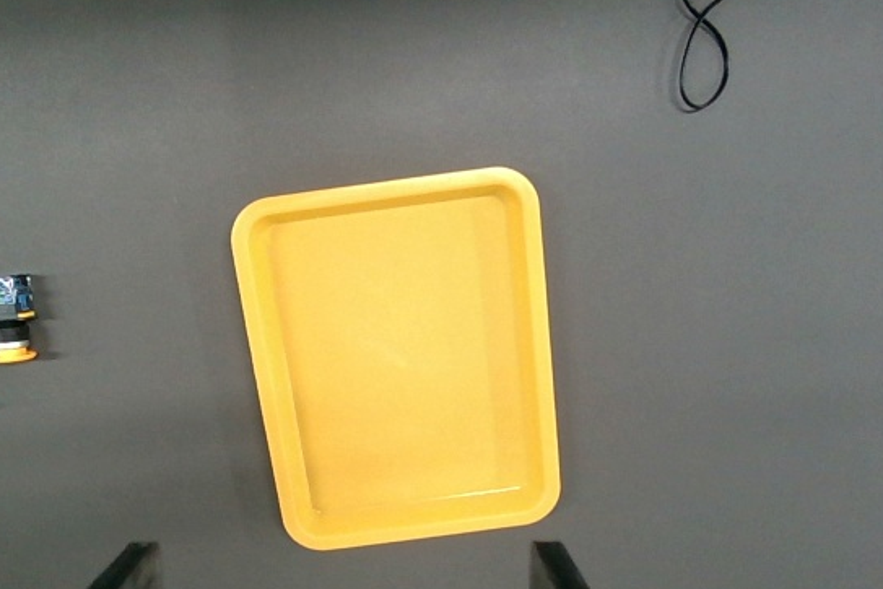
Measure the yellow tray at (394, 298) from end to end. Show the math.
Physical size ≈ 33.2 cm
Edge pixels: (380, 184), (426, 535)
Size in pixels = √((426 - 380)² + (535 - 184)²) = 354 px
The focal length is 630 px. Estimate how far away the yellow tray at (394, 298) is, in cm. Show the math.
Distance from the camera = focal length · physical size / size in pixels = 630 · 33.2 / 354 = 59.1 cm
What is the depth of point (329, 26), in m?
0.528
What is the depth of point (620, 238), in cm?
56.8
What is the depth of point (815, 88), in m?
0.539
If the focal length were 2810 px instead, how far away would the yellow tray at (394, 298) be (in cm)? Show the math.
Distance from the camera = focal length · physical size / size in pixels = 2810 · 33.2 / 354 = 263.5 cm
